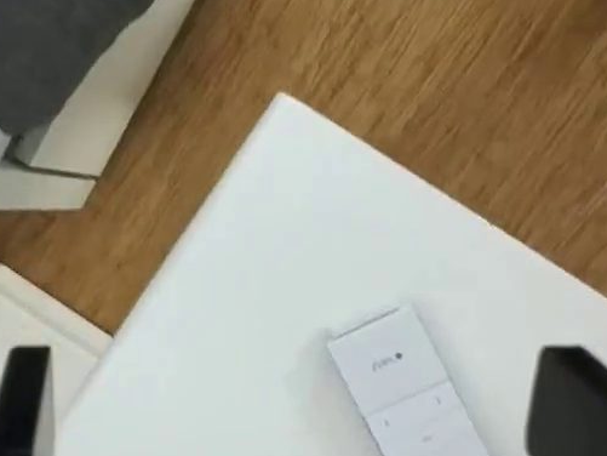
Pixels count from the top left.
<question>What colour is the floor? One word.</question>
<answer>Brown</answer>
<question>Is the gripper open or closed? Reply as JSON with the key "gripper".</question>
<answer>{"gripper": "open"}</answer>
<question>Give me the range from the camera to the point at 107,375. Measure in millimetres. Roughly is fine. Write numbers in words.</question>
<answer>four hundred twenty-seven millimetres</answer>
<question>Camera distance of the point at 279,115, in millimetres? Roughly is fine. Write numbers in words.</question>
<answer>four hundred twenty-six millimetres</answer>
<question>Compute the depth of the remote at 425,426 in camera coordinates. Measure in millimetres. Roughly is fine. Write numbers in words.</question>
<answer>four hundred eleven millimetres</answer>
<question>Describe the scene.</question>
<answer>A smooth white surface with a rounded corner stands over a brown wood-grain floor, with a small white rectangular object lying on it near the bottom of the view. At the upper left is dark grey material beside white edges, and another white piece is at the lower left. Two dark gripper fingers show at the lower left and right edges, spread apart.</answer>
